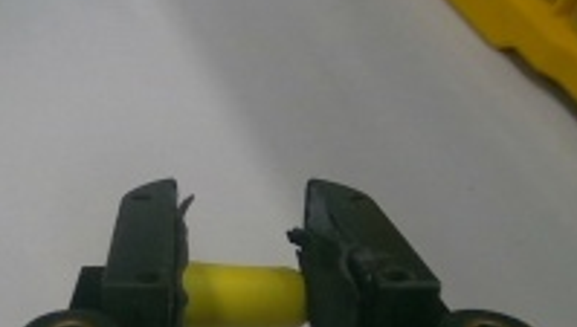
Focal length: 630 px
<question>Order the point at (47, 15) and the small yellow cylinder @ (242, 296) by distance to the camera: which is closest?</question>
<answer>small yellow cylinder @ (242, 296)</answer>
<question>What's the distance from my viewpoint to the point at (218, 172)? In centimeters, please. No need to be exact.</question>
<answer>22</answer>
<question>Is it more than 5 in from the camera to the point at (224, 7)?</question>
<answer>yes</answer>
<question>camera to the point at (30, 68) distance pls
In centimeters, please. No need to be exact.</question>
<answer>23</answer>
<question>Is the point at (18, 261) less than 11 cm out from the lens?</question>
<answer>no</answer>
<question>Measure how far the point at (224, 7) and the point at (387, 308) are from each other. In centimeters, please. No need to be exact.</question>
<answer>23</answer>
